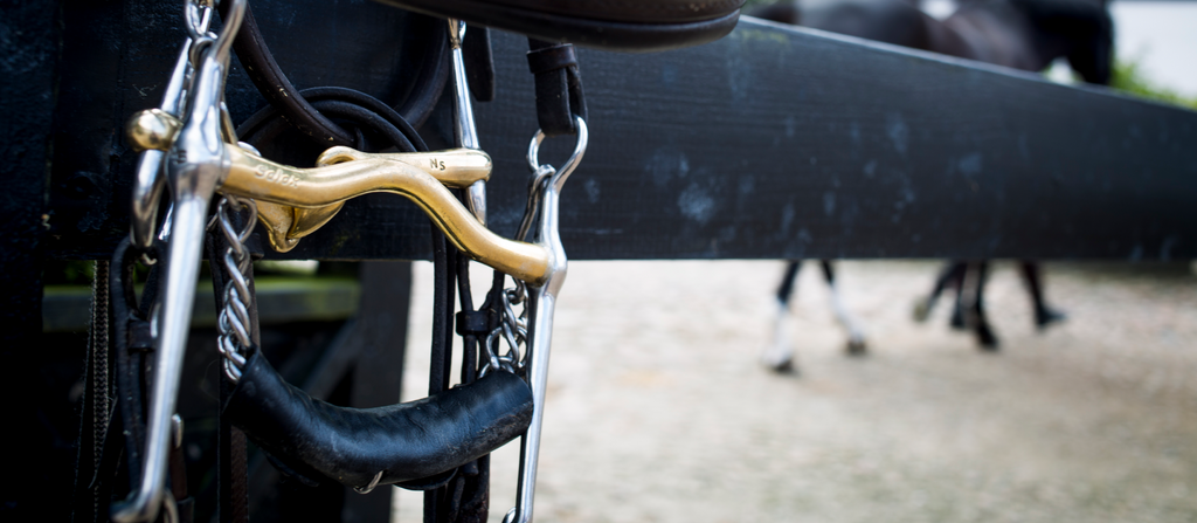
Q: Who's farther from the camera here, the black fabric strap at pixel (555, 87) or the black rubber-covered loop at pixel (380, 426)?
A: black fabric strap
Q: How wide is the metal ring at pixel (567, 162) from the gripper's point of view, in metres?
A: 0.023
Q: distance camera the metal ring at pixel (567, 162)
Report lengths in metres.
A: 0.414
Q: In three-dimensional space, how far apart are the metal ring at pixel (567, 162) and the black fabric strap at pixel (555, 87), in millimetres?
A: 33
